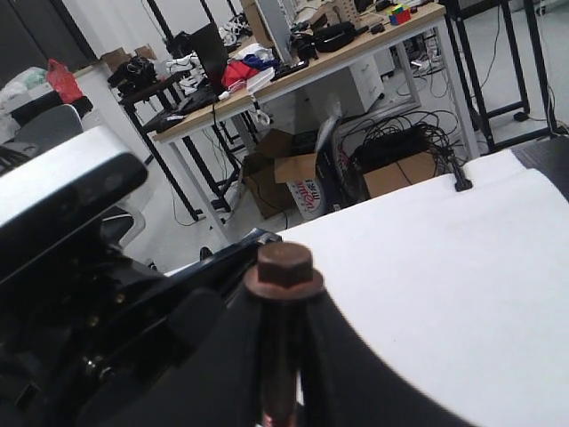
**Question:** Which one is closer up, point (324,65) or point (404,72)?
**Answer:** point (324,65)

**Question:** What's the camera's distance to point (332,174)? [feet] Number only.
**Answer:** 6.7

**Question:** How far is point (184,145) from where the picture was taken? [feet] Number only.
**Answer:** 9.3

